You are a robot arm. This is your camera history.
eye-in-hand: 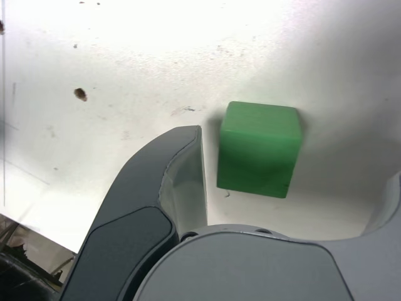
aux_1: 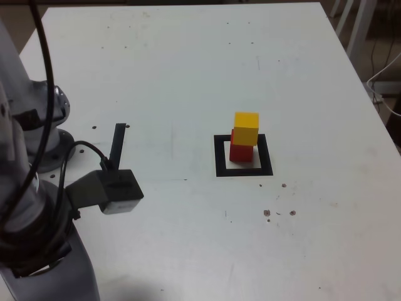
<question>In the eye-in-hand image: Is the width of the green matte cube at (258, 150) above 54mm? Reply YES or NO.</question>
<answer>NO</answer>
